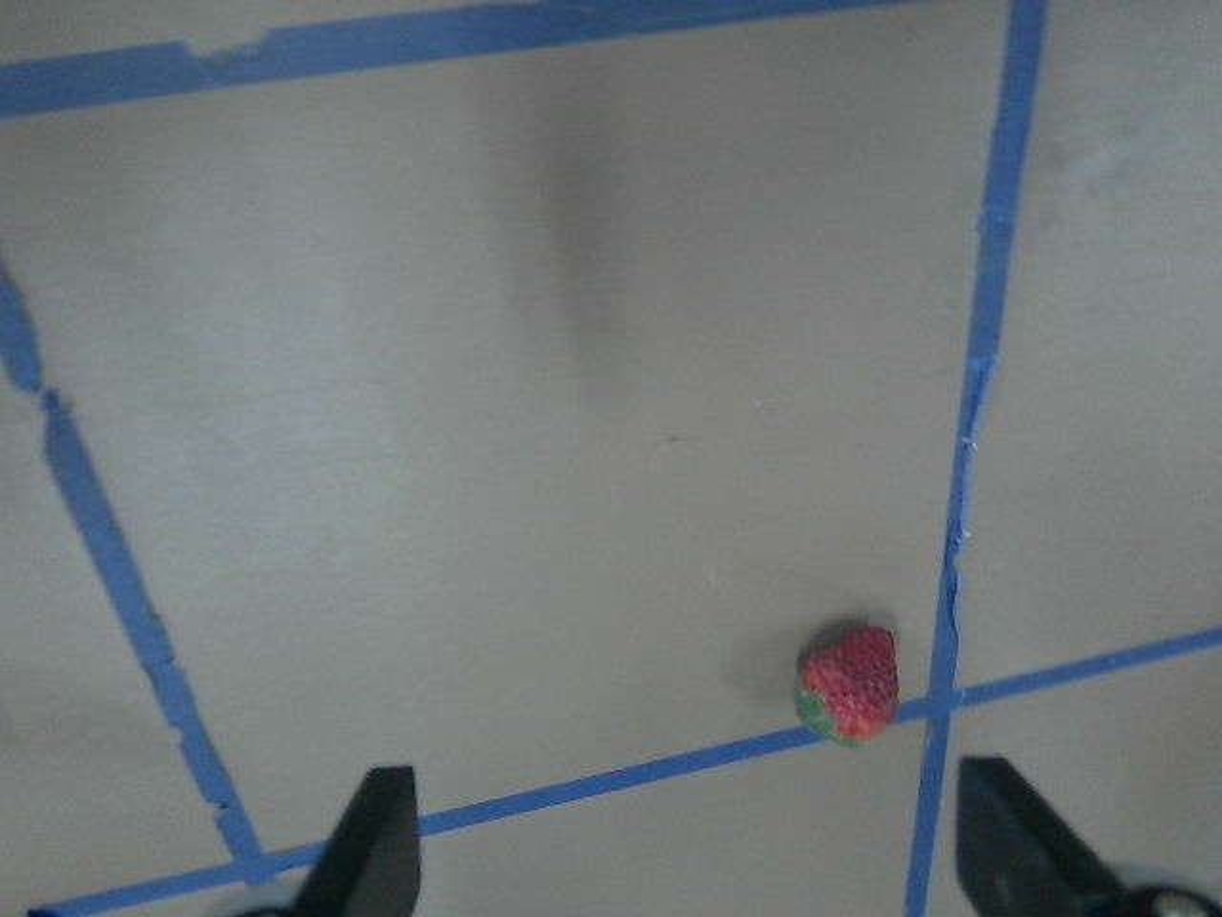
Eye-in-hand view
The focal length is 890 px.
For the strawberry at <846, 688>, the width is 3 centimetres.
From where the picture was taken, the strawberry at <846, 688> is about 27 centimetres away.
